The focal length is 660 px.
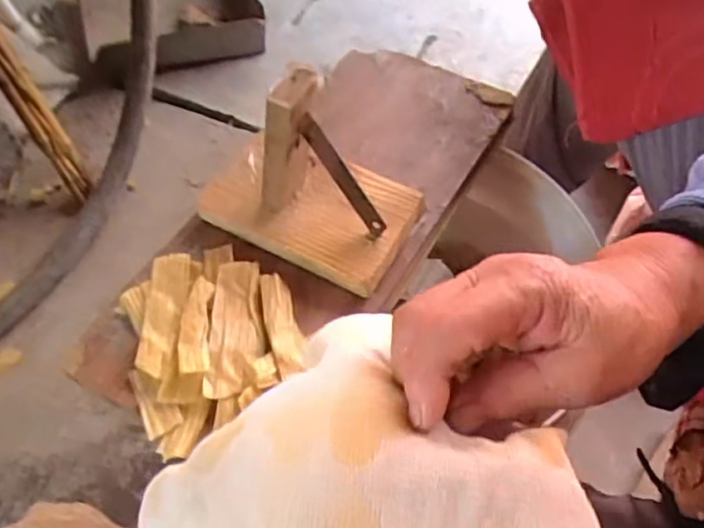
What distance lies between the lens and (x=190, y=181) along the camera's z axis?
920 mm

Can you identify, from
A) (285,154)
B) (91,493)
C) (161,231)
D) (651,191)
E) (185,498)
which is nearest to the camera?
(185,498)

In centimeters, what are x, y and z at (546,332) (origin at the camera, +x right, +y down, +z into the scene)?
(7.7, 2.7, 26.3)

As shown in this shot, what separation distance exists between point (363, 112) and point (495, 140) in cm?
10.8

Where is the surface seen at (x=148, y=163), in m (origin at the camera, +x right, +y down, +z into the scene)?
(-0.290, -0.143, 0.947)

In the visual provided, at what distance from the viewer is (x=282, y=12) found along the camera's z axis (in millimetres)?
1041

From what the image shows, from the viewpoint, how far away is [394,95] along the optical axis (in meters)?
0.548

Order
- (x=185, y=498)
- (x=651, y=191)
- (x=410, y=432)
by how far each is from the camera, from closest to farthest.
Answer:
1. (x=410, y=432)
2. (x=185, y=498)
3. (x=651, y=191)

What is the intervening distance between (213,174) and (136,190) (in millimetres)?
114

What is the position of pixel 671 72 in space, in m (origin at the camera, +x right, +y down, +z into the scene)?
(0.215, -0.129, 0.448)

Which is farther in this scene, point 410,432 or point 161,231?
point 161,231

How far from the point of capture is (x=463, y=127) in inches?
20.93

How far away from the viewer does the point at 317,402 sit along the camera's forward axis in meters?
0.260

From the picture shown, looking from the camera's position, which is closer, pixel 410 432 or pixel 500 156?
pixel 410 432

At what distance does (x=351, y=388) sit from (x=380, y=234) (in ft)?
0.658

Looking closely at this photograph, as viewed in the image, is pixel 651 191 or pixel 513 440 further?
pixel 651 191

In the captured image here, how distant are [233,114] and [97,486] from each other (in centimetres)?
54.2

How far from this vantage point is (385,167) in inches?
19.52

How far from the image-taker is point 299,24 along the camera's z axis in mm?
1032

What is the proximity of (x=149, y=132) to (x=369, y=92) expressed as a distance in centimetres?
52.9

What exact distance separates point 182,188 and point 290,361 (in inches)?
22.13

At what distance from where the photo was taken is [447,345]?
246mm

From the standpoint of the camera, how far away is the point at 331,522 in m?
0.231
